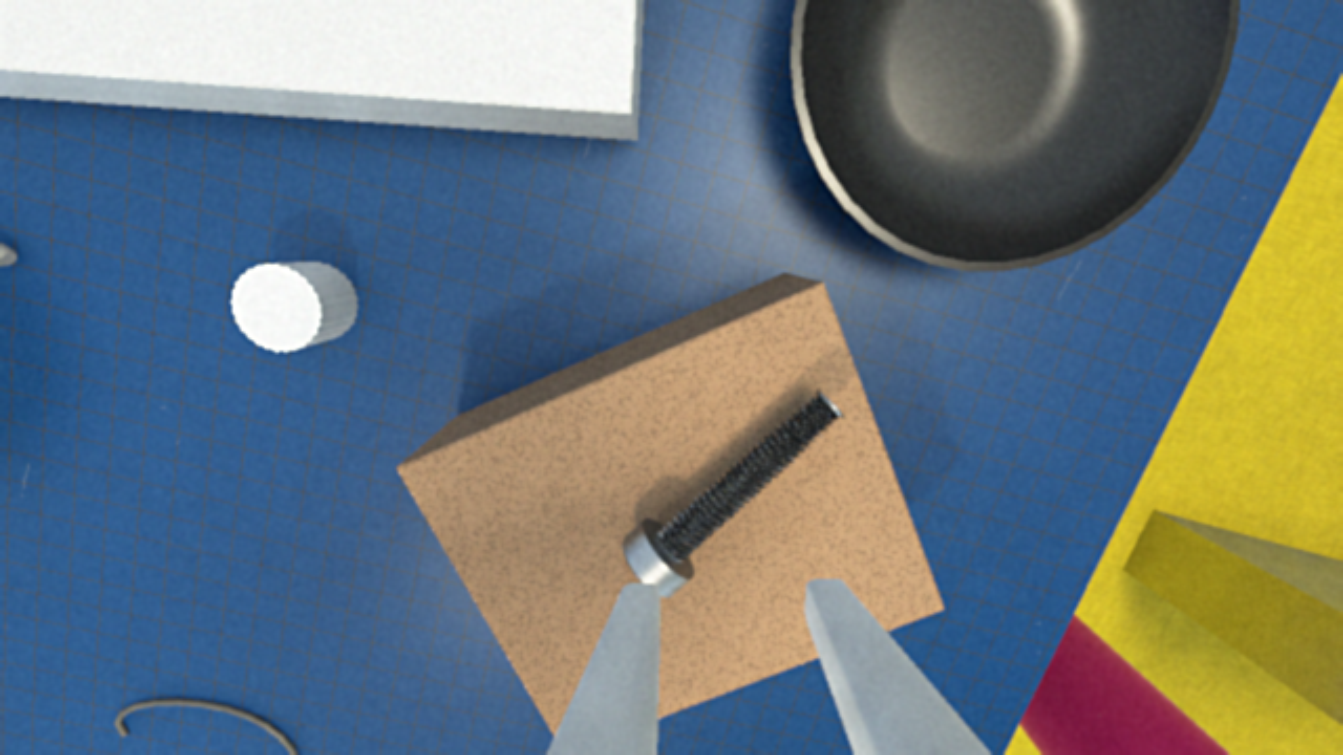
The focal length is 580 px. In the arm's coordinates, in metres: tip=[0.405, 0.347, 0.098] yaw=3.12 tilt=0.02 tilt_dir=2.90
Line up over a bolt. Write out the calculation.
Bolt: at (720, 502)
Where the gripper would land: (704, 458)
Error right in the picture ≈ 0.004 m
Error up in the picture ≈ -0.008 m
Picture right, in the arm's axes = (cos(yaw), sin(yaw)) = (cos(3.12), sin(3.12)) = (-1.000, 0.022)
Picture up, in the arm's axes = (-sin(yaw), cos(yaw)) = (-0.022, -1.000)
Move = error right * picture right + error up * picture up = 0.004 * (-1.000, 0.022) + (-0.008) * (-0.022, -1.000) = (-0.004, 0.008) m
New position = tip + move = (0.405, 0.347) + (-0.004, 0.008) = (0.401, 0.355) m
Distance to move = sqrt((-0.004)^2 + 0.008^2) = 0.009 m
Lined up before the move (within 0.02 m)? 0.009 < 0.02, so yes
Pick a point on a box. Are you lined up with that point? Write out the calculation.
Box: at (647, 458)
Where the gripper would land: (704, 458)
Error right in the picture ≈ -0.018 m
Error up in the picture ≈ 0.001 m
Picture right, in the arm's axes = (cos(yaw), sin(yaw)) = (cos(3.12), sin(3.12)) = (-1.000, 0.022)
Picture up, in the arm's axes = (-sin(yaw), cos(yaw)) = (-0.022, -1.000)
Move = error right * picture right + error up * picture up = -0.018 * (-1.000, 0.022) + 0.001 * (-0.022, -1.000) = (0.018, -0.001) m
New position = tip + move = (0.405, 0.347) + (0.018, -0.001) = (0.423, 0.346) m
Distance to move = sqrt(0.018^2 + (-0.001)^2) = 0.018 m
Lined up (within 0.02 m)? 0.018 < 0.02, so yes
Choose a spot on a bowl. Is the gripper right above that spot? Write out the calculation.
Bowl: at (1004, 116)
Where the gripper would land: (704, 458)
Error right in the picture ≈ 0.115 m
Error up in the picture ≈ 0.108 m
Picture right, in the arm's axes = (cos(yaw), sin(yaw)) = (cos(3.12), sin(3.12)) = (-1.000, 0.022)
Picture up, in the arm's axes = (-sin(yaw), cos(yaw)) = (-0.022, -1.000)
Move = error right * picture right + error up * picture up = 0.115 * (-1.000, 0.022) + 0.108 * (-0.022, -1.000) = (-0.117, -0.105) m
New position = tip + move = (0.405, 0.347) + (-0.117, -0.105) = (0.288, 0.242) m
Distance to move = sqrt((-0.117)^2 + (-0.105)^2) = 0.157 m
Lined up (within 0.02 m)? 0.157 >= 0.02, so no
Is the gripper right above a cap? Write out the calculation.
Cap: at (294, 305)
Where the gripper would land: (704, 458)
Error right in the picture ≈ -0.138 m
Error up in the picture ≈ 0.048 m
Picture right, in the arm's axes = (cos(yaw), sin(yaw)) = (cos(3.12), sin(3.12)) = (-1.000, 0.022)
Picture up, in the arm's axes = (-sin(yaw), cos(yaw)) = (-0.022, -1.000)
Move = error right * picture right + error up * picture up = -0.138 * (-1.000, 0.022) + 0.048 * (-0.022, -1.000) = (0.137, -0.051) m
New position = tip + move = (0.405, 0.347) + (0.137, -0.051) = (0.542, 0.296) m
Distance to move = sqrt(0.137^2 + (-0.051)^2) = 0.146 m
Lined up (within 0.02 m)? 0.146 >= 0.02, so no
